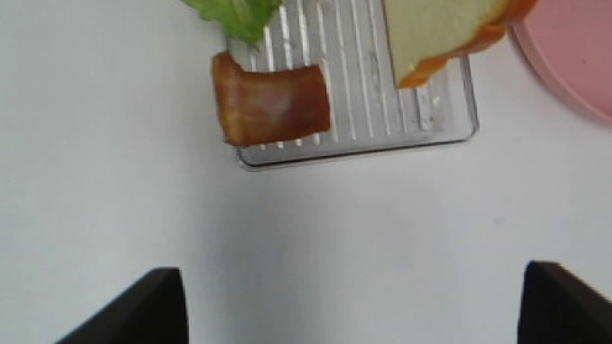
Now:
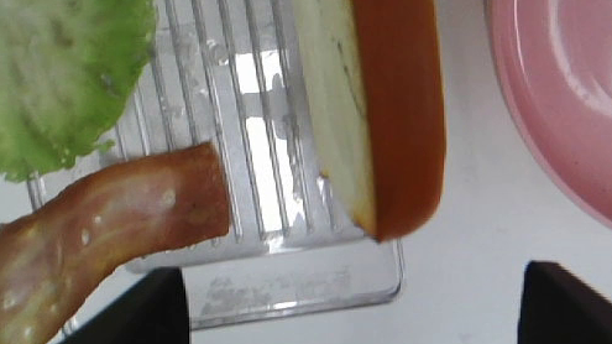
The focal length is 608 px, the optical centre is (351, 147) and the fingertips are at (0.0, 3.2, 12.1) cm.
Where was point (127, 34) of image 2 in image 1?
out of view
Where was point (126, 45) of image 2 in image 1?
out of view
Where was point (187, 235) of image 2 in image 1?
[299, 131]
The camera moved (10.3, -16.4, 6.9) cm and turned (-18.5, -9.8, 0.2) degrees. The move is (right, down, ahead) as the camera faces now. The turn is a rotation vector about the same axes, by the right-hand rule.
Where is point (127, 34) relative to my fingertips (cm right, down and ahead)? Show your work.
In image 1: out of view, so can't triangulate
Depth ~ 25.1 cm
Right of the camera ~ -9.1 cm
Down from the camera ~ -4.6 cm
Offset = (right, down, depth) - fingertips = (-9.1, -4.6, 25.1) - (0.0, 3.2, 12.1) = (-9.1, -7.8, 13.0) cm
Between the fingers? no
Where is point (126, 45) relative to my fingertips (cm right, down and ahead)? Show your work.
In image 1: out of view, so can't triangulate
Depth ~ 25.2 cm
Right of the camera = (x - centre x) * depth / focal length = (126 - 351) * 25.2 / 608 = -9.3 cm
Down from the camera = (y - centre y) * depth / focal length = (45 - 147) * 25.2 / 608 = -4.2 cm
Offset = (right, down, depth) - fingertips = (-9.3, -4.2, 25.2) - (0.0, 3.2, 12.1) = (-9.3, -7.4, 13.1) cm
Between the fingers? no
